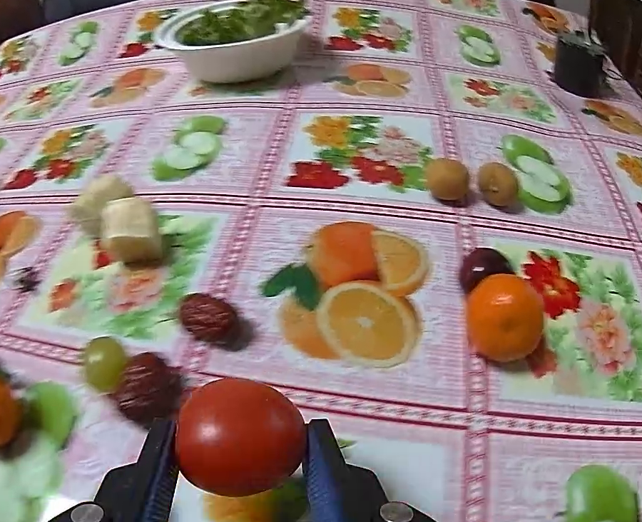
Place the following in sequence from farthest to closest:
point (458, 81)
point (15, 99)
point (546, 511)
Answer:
point (15, 99) > point (458, 81) > point (546, 511)

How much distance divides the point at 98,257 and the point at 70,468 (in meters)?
0.13

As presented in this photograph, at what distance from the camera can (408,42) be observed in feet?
1.44

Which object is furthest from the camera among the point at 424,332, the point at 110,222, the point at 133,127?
the point at 133,127

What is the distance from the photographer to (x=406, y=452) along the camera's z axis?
0.505 feet

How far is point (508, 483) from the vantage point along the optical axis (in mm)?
142

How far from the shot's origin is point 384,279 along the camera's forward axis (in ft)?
0.71

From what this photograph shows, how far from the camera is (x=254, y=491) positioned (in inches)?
3.92

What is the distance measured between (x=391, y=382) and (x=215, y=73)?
30.9 centimetres

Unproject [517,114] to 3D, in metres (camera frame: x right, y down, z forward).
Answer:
(0.169, -0.126, 0.333)

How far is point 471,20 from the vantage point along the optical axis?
0.46 metres

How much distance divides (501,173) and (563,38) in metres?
0.27

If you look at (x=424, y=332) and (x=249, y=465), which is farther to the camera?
(x=424, y=332)

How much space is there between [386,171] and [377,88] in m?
0.13

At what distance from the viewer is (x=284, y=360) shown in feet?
0.60

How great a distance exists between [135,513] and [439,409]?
0.13 metres

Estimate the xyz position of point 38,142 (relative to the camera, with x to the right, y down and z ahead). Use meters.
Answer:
(-0.259, -0.123, 0.345)

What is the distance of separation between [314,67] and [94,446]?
1.238 feet

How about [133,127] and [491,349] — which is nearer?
[491,349]

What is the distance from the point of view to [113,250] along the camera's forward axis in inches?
8.43

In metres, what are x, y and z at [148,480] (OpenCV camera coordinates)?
(-0.036, 0.047, 0.080)

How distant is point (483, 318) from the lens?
0.557ft
